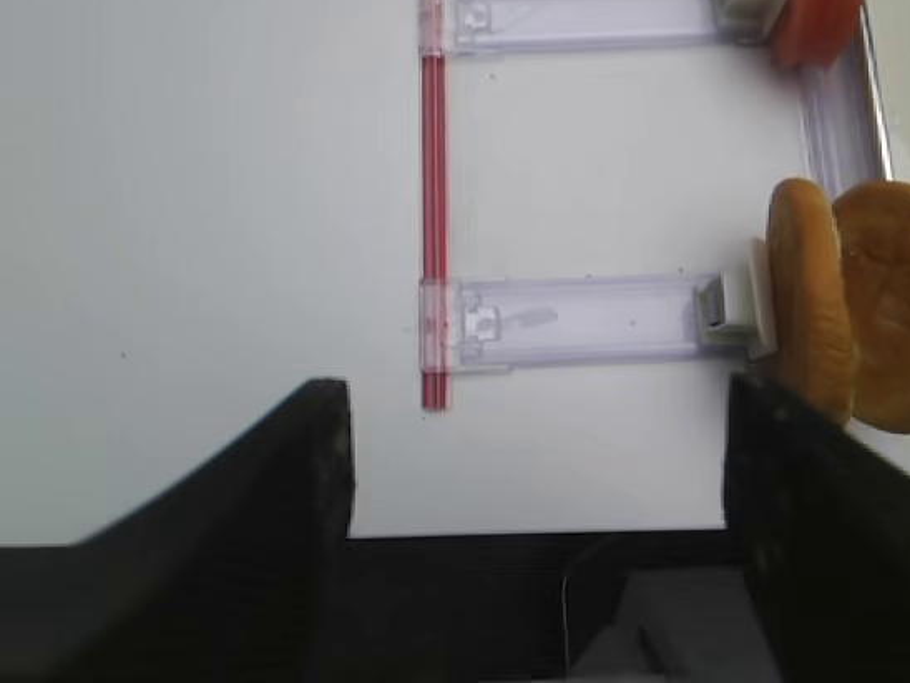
Input: how far left or right do the fingers have to go to be in line with the plain bun halves near 889,309
In centimetres, please.
Output: Right 12.4 centimeters
Input: Compute the depth of the plain bun halves near 889,309 in camera coordinates. In centimetres, please.
Output: 28.3 centimeters
